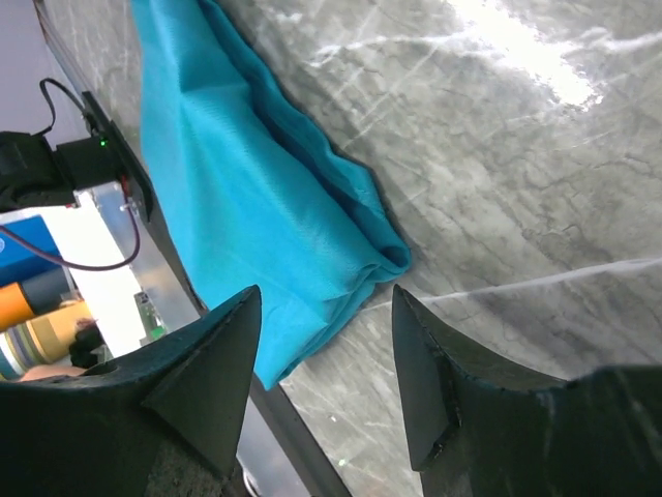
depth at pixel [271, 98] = 19.6cm.
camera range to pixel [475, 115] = 12.4cm.
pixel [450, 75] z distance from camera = 12.5cm.
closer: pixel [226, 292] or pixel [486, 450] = Pixel [486, 450].
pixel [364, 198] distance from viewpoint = 16.9cm.
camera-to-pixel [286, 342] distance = 24.8cm.
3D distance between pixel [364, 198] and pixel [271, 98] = 7.3cm.
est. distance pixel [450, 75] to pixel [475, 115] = 1.5cm.
